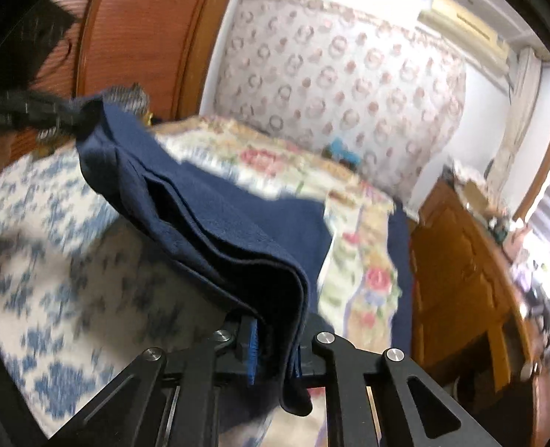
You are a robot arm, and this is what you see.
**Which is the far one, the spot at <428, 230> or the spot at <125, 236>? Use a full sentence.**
Of the spot at <428, 230> and the spot at <125, 236>, the more remote from the camera is the spot at <428, 230>.

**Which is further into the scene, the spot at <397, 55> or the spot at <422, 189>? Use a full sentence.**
Comparing the spot at <397, 55> with the spot at <422, 189>, the object at greater depth is the spot at <422, 189>.

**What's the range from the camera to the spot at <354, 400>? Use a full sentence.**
From the viewpoint of this photo, the spot at <354, 400> is 0.05 m away.

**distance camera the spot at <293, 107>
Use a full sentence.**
The z-distance from the camera to the spot at <293, 107> is 1.91 m.

